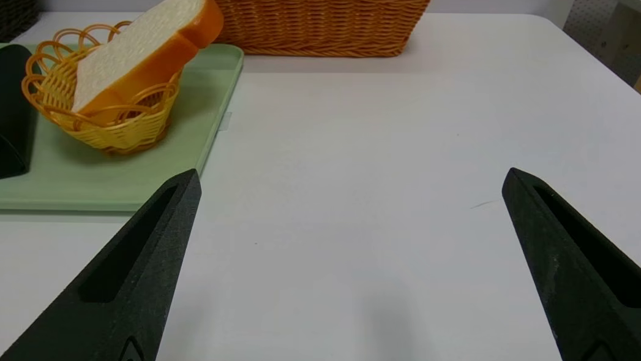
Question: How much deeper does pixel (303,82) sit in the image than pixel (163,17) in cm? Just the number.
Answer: 9.4

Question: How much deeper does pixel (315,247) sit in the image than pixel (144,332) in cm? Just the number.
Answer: 16.4

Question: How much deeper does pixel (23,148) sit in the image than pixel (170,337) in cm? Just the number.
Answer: 9.5

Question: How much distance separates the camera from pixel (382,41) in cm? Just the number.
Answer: 44.3

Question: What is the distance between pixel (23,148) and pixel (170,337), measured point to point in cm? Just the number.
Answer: 20.1

